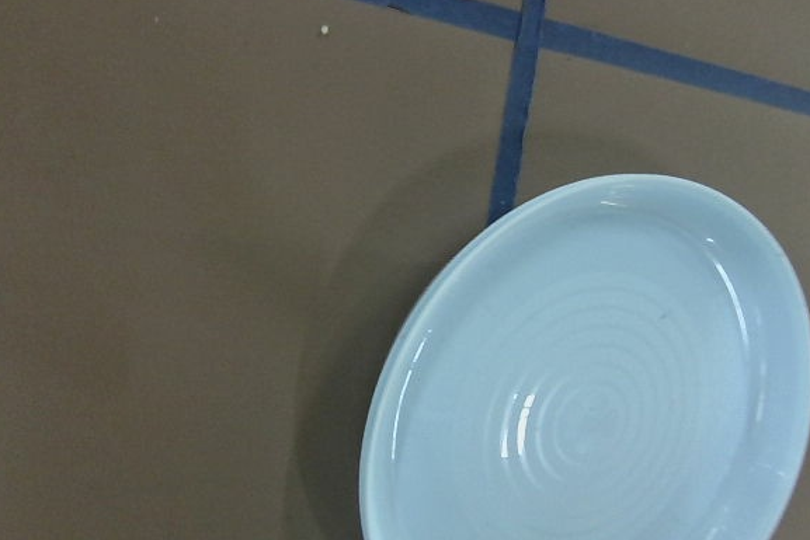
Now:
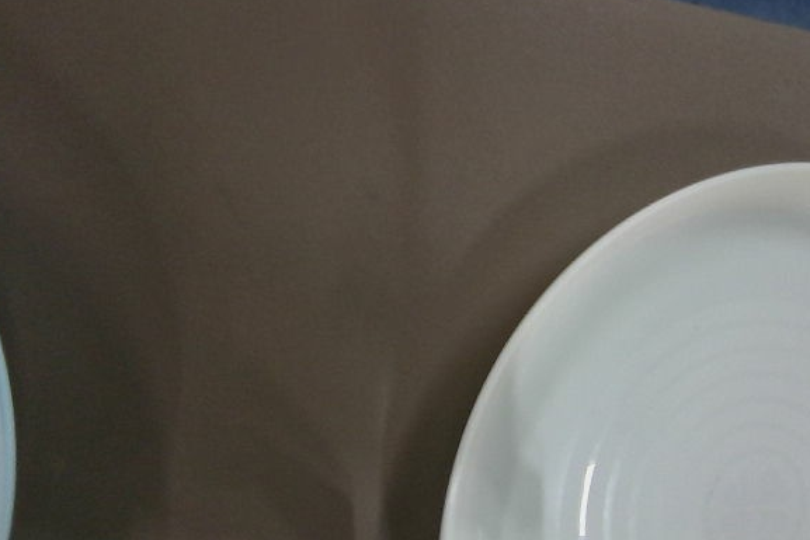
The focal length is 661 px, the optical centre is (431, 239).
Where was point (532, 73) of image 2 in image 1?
out of view
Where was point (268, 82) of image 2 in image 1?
out of view
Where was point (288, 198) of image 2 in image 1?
out of view
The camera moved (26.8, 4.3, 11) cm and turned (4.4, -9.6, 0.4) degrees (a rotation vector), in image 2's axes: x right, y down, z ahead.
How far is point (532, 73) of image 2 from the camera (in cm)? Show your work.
Match in image 1: out of view, so can't triangulate
Depth by eye: about 16.2 cm
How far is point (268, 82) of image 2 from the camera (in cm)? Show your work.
Match in image 1: out of view, so can't triangulate
Depth by eye: about 14.7 cm
